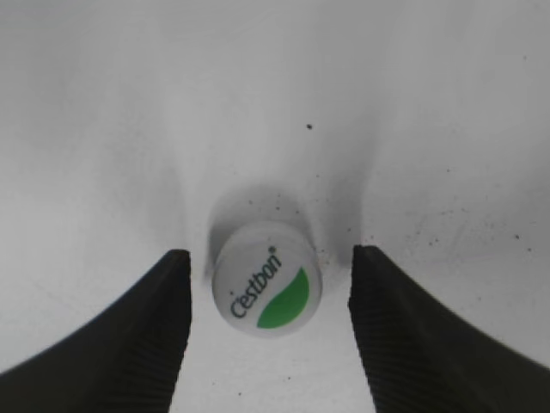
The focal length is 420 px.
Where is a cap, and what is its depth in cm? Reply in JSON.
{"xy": [268, 290], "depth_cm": 11.2}
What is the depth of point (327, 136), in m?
0.111
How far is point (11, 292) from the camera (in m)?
0.126
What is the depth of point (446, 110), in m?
0.108
